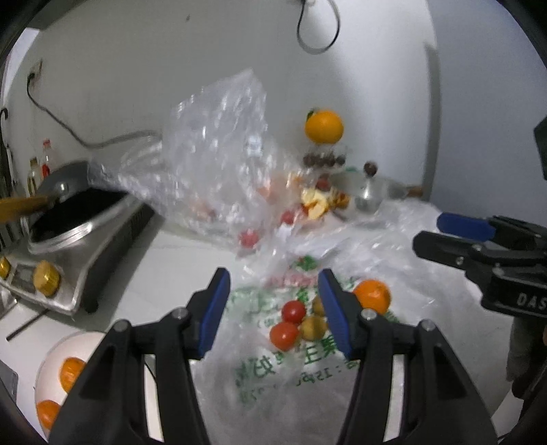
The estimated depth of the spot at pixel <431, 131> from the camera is 63.2 centimetres.
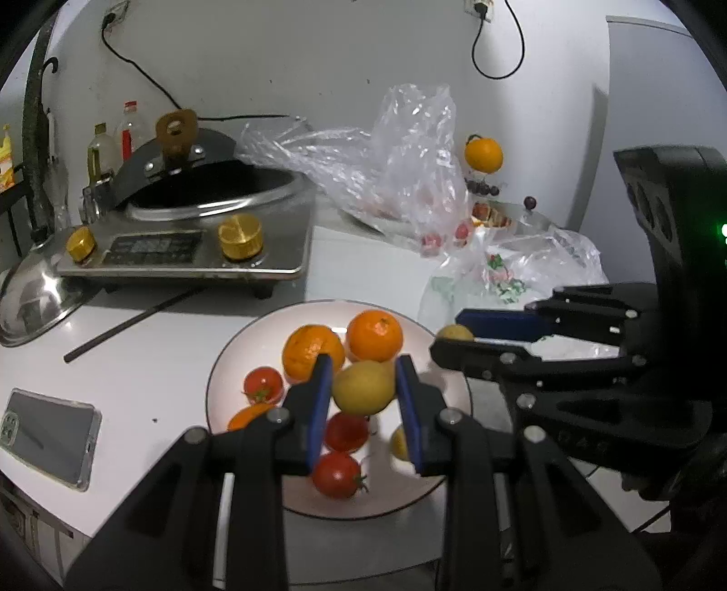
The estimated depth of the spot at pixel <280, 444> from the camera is 6.8 centimetres.
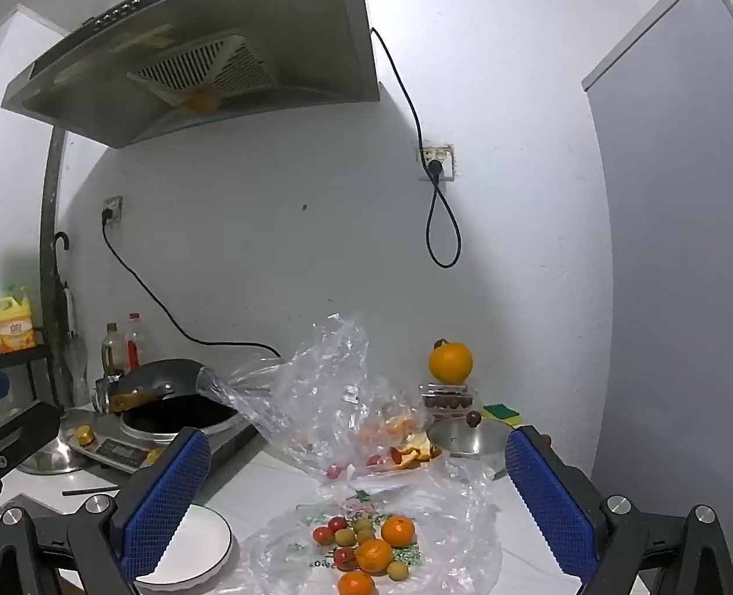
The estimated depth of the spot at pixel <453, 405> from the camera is 73.3 centimetres.
